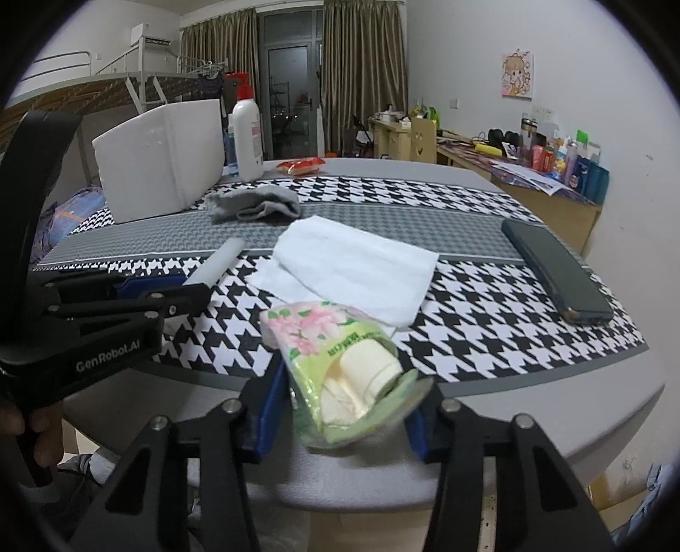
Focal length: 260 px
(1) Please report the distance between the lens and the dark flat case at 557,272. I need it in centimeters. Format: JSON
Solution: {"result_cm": 17.9}
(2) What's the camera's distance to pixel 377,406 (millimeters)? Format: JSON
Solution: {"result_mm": 89}
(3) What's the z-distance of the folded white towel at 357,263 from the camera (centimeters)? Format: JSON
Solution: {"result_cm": 17.9}
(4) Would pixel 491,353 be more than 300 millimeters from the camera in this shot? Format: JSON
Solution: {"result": false}
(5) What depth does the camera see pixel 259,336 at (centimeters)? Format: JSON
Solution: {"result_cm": 14.7}
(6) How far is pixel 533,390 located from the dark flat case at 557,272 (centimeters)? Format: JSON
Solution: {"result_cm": 13.5}
